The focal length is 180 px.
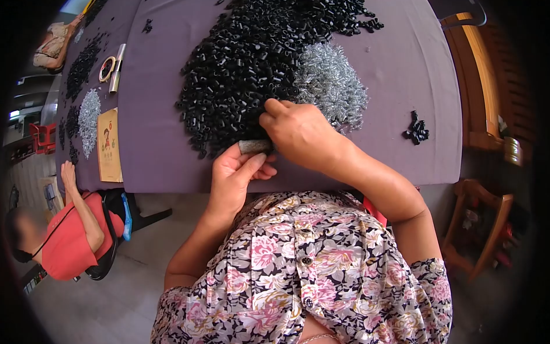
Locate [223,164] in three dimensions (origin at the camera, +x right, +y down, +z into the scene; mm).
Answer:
(-77, -12, 260)

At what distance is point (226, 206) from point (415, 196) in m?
0.30

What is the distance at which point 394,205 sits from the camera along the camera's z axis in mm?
225

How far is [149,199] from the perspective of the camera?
3.190ft

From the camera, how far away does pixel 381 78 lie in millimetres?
269

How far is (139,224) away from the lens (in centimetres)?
71.1

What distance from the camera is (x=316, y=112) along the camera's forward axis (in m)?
0.23

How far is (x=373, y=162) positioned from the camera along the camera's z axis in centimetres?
23.1

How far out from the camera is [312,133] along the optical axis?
0.721ft

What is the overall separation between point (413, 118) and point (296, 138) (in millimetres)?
281

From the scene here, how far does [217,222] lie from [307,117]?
201mm

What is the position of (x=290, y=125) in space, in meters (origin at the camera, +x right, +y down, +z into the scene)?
(0.019, -0.059, 0.221)

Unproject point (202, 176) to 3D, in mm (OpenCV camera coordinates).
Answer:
(-142, 8, 330)

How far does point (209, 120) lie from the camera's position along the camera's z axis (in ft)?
0.98

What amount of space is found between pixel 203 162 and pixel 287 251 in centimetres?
23.1

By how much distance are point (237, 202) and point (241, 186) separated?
1.01 inches

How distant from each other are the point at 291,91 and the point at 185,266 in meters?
0.36

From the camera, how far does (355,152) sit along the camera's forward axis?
8.88 inches
